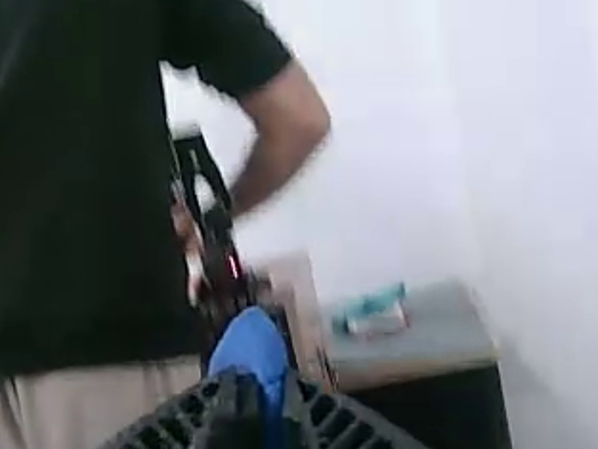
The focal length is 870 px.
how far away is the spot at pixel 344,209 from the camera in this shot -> It's roughly 64.9 inches from the lens.
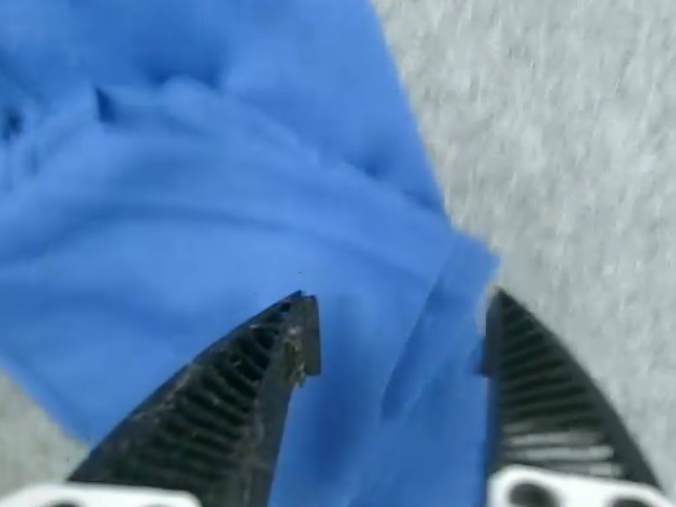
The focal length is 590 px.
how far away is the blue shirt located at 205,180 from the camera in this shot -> It's roughly 5.8 inches from the lens.
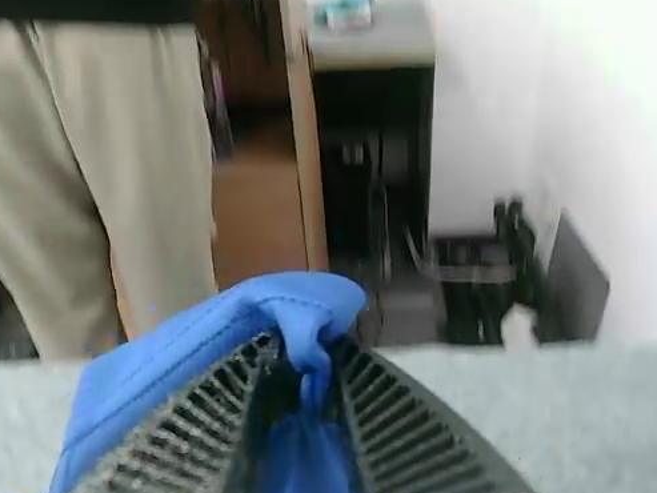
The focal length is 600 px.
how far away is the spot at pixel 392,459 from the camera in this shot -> It's roughly 3.6 inches from the lens.
